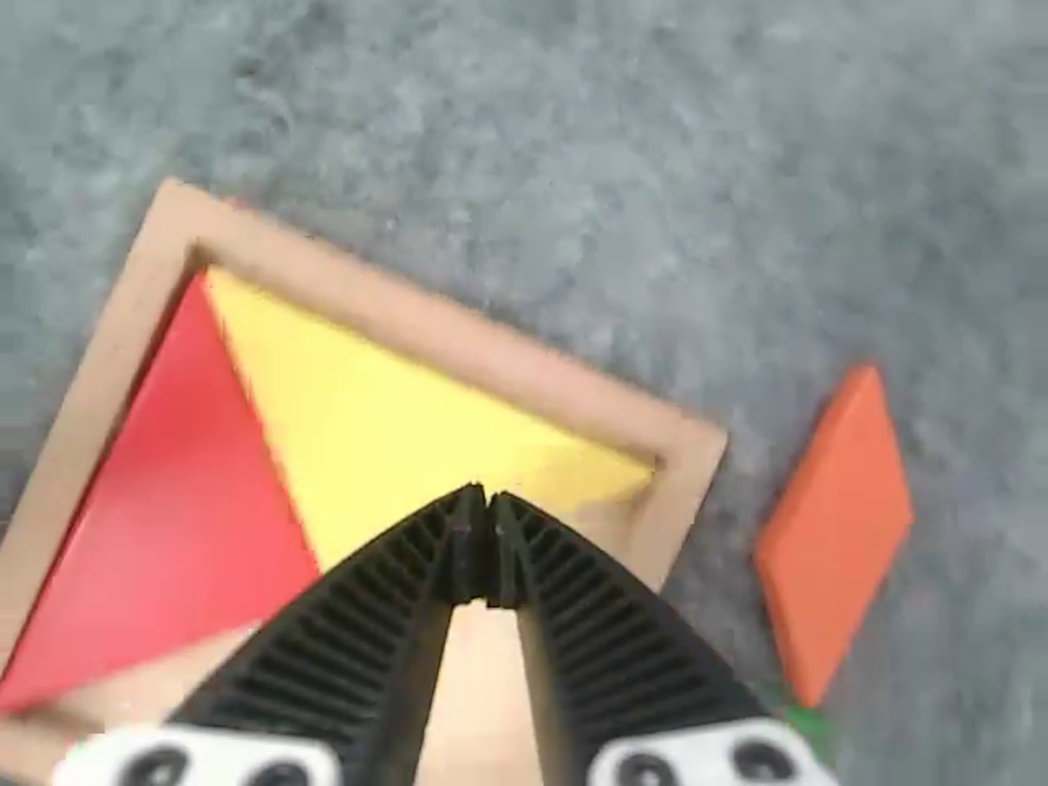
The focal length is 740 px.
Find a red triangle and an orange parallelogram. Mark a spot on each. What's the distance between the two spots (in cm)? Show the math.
Red triangle: at (164, 493), depth ≈ 15.1 cm
Orange parallelogram: at (834, 531), depth ≈ 15.7 cm
Difference across the image ≈ 13.8 cm
Depth difference = 15.7 - 15.1 = 0.6 cm
Distance = √(difference across the image² + depth difference²) = √(13.8² + 0.6²) = 13.8 cm
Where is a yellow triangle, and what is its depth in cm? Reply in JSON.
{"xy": [410, 444], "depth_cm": 15.3}
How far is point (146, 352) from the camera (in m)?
0.148
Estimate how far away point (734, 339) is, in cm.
16.4
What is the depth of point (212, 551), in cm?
15.2
